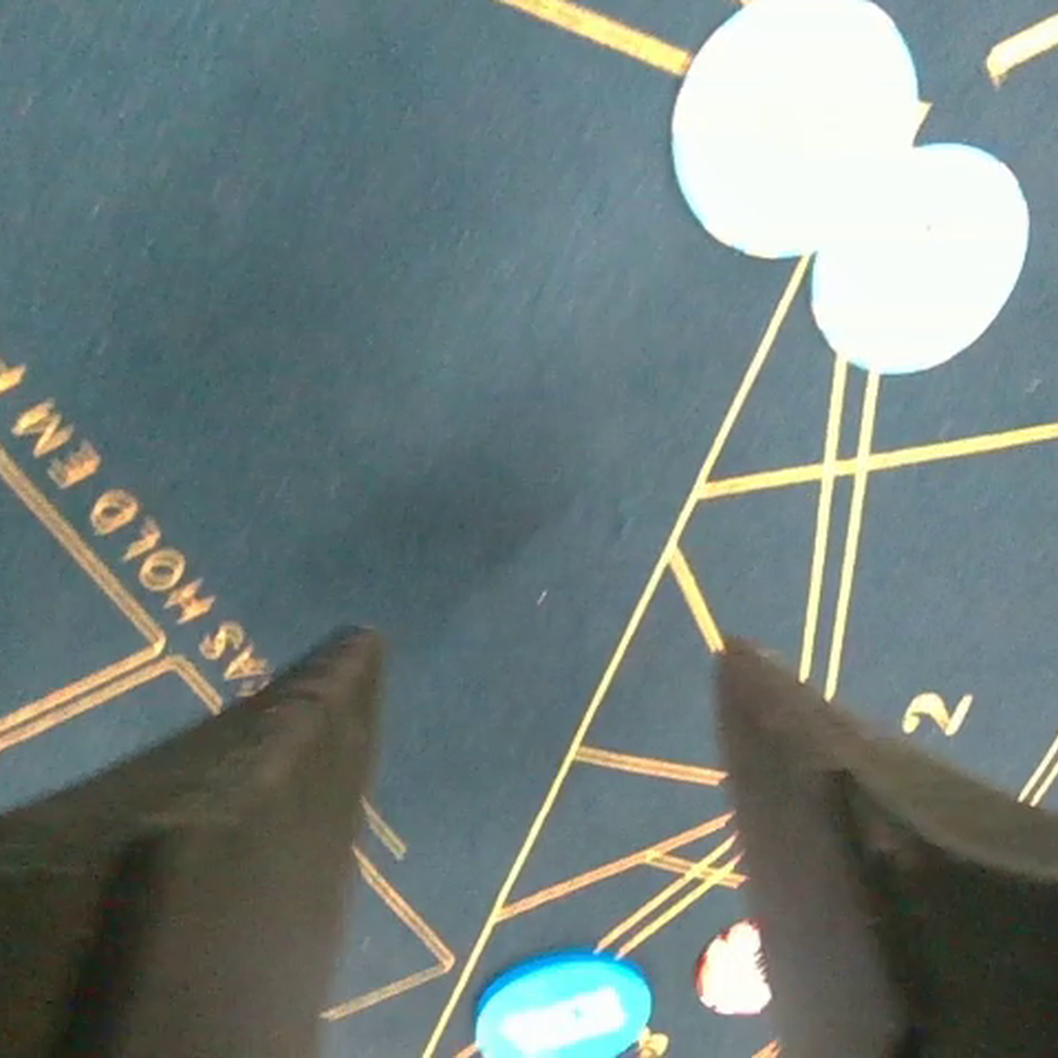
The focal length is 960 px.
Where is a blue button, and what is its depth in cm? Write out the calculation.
Position in the image: (567, 1006)
Opposite edges: (479, 1002), (653, 1002)
Apparent size = 653 − 479 = 174 px
True size ≈ 5.0 cm
Depth = focal length × true size / apparent size = 960 × 5.0 / 174 = 27.6 cm
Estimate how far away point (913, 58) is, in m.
0.158
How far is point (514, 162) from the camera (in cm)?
15.8
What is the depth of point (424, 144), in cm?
15.4
